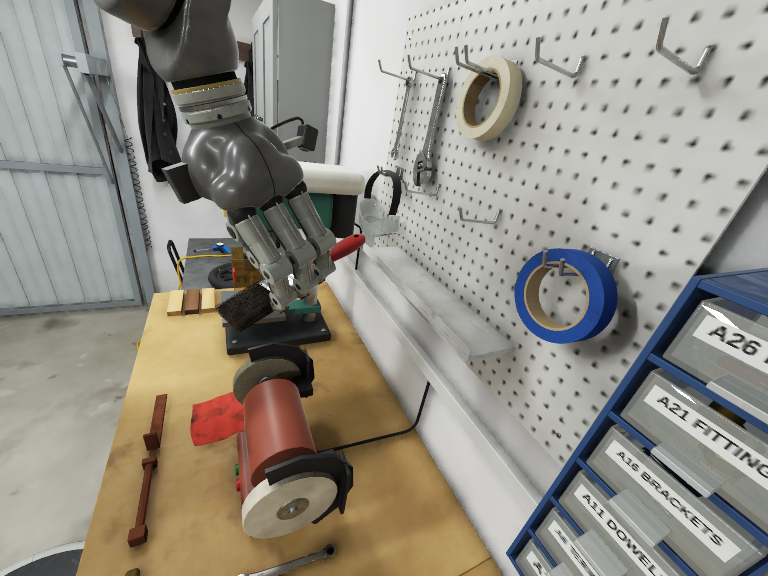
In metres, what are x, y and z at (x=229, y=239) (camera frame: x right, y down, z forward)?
(-0.995, -0.312, 2.060)

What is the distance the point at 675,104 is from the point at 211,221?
2.731 metres

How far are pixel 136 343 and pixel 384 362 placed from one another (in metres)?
2.045

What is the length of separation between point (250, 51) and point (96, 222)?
154.1cm

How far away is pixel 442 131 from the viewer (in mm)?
637

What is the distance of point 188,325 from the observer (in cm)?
108.2

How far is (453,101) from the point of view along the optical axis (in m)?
0.602

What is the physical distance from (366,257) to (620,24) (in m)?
0.820

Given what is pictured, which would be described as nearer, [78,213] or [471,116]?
[471,116]

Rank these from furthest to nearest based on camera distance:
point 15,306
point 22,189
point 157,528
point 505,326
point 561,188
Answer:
point 15,306, point 22,189, point 157,528, point 505,326, point 561,188

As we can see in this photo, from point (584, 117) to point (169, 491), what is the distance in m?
0.942

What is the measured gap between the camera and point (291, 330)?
3.575 feet

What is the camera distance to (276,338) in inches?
40.97

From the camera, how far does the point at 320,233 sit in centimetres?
34.1

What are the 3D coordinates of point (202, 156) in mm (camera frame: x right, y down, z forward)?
(-157, -114, 277)

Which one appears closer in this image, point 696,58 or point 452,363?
point 696,58

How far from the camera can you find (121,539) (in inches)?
22.00

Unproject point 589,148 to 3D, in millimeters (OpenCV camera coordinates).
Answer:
(250, -170, 389)

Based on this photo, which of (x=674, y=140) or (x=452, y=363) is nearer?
(x=674, y=140)

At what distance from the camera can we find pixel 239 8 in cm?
197.1

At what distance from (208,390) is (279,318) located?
272mm

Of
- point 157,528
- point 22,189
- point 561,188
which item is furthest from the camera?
point 22,189

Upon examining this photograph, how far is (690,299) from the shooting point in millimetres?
213
